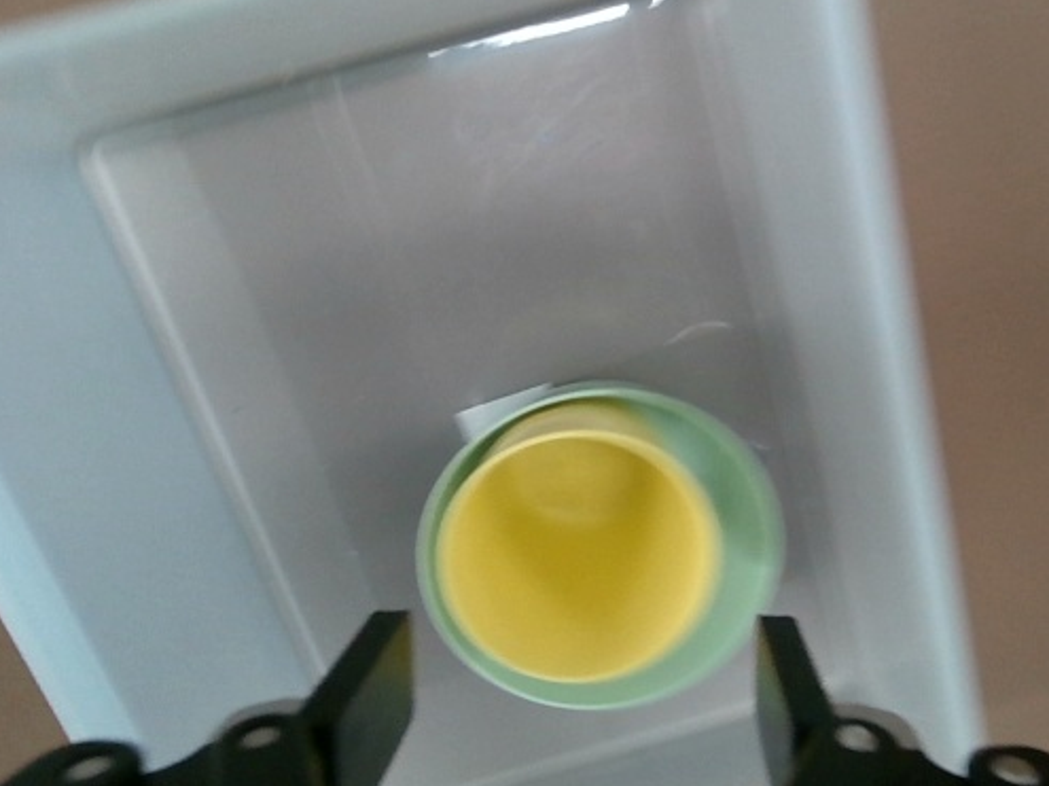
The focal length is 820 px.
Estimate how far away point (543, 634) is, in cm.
26.0
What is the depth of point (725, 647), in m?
0.291
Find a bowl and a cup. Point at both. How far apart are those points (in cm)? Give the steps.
Bowl: at (751, 509), depth ~ 28.1 cm
Cup: at (577, 558), depth ~ 29.0 cm
Offset in the image plane ~ 6.3 cm
Depth offset = 29.0 - 28.1 = 0.9 cm
Total distance = sqrt(offset in the image plane**2 + depth offset**2) = sqrt(6.3**2 + 0.9**2) = 6.4 cm
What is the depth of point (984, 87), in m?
0.294
